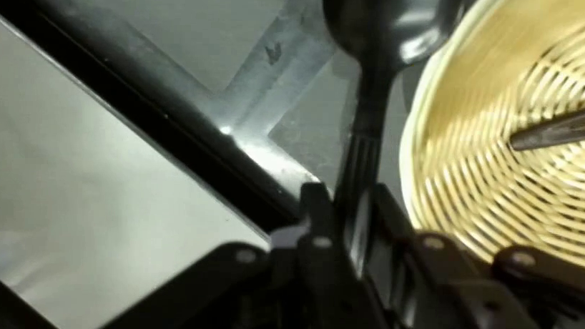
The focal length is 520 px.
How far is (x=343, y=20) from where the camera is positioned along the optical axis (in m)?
0.158

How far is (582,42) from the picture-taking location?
0.690 feet

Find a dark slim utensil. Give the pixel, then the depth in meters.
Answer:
[554, 133], 0.227 meters

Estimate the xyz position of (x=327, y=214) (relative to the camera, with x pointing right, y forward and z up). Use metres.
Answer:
(0.009, 0.145, -0.014)

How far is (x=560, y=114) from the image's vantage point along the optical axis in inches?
8.92

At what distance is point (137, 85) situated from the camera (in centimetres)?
27.7

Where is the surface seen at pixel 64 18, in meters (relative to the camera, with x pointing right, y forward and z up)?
(-0.122, 0.271, 0.078)

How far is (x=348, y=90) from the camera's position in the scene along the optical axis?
9.77 inches

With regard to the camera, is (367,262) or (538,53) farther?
(538,53)

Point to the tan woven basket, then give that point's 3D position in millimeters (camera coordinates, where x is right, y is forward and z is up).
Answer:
(554,221), at (115, 241, -25)

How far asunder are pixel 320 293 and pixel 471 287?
0.098 feet

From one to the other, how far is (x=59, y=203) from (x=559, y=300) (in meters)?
1.595

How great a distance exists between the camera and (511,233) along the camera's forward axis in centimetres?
23.7

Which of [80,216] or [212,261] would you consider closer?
[212,261]

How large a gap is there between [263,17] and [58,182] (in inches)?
55.65

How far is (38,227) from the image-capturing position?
1.587 meters

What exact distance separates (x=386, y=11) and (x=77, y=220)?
1547 millimetres

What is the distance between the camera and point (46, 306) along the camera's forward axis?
68.83 inches

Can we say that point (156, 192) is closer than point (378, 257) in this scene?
No
